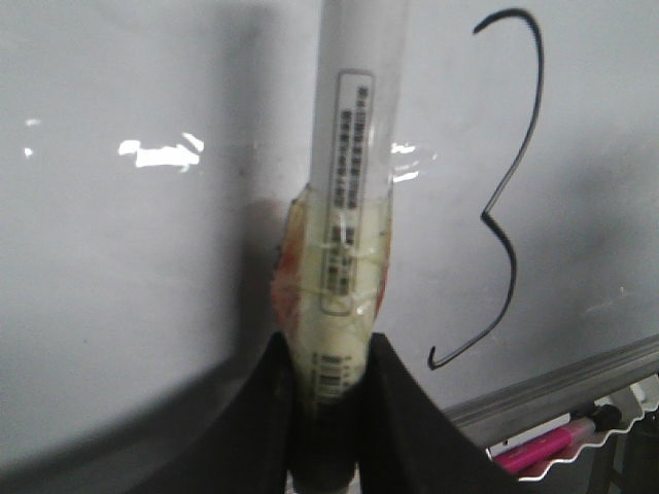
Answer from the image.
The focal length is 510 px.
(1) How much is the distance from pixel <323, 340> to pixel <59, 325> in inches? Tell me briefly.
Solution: Best guess: 2.1 in.
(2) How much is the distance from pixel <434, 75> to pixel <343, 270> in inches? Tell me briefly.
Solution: Best guess: 3.0 in.
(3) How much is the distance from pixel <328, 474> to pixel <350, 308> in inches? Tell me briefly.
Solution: Best guess: 1.3 in.
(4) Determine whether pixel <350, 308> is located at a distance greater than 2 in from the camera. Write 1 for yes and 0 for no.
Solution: 1
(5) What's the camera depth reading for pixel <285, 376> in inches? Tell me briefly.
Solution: I'd say 3.6 in.
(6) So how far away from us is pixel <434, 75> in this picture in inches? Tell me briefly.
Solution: I'd say 5.4 in.
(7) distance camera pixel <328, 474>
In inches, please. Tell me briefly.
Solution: 3.7 in from the camera.
